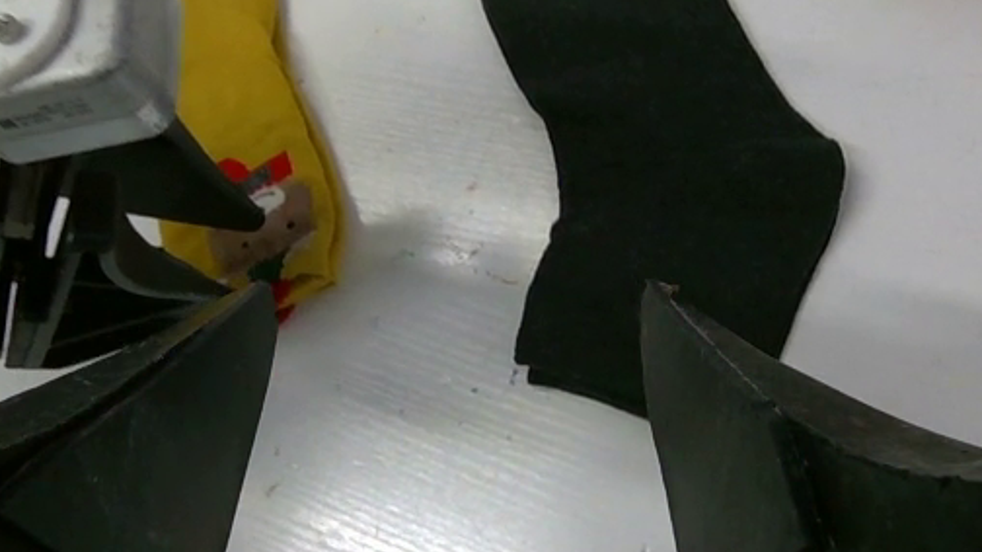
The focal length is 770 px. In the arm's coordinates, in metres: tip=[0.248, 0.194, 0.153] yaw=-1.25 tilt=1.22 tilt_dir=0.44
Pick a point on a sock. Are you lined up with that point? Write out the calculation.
Sock: pixel (696, 186)
Going straight down, the gripper lands at: (594, 381)
Error right in the picture ~ 0.041 m
Error up in the picture ~ 0.069 m
Picture right, in the arm's axes = (cos(yaw), sin(yaw)) = (cos(-1.25), sin(-1.25)) = (0.315, -0.949)
Picture up, in the arm's axes = (-sin(yaw), cos(yaw)) = (0.949, 0.315)
Move = error right * picture right + error up * picture up = 0.041 * (0.315, -0.949) + 0.069 * (0.949, 0.315) = (0.078, -0.017) m
New position = tip + move = (0.248, 0.194) + (0.078, -0.017) = (0.326, 0.177) m
Distance to move = sqrt(0.078**2 + (-0.017)**2) = 0.080 m
Lined up (within 0.02 m)? 0.080 >= 0.02, so no
